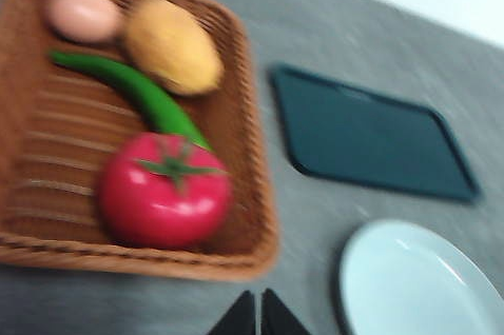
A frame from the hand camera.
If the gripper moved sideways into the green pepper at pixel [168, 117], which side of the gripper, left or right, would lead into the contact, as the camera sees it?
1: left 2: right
1

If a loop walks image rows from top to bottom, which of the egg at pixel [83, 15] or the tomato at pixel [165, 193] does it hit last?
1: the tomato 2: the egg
1

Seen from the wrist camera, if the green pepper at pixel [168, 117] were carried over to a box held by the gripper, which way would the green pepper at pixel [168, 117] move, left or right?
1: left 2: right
2

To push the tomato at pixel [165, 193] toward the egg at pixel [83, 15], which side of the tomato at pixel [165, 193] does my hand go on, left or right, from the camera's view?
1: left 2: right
2

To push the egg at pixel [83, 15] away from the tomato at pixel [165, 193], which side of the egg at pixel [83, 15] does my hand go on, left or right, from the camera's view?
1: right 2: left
1

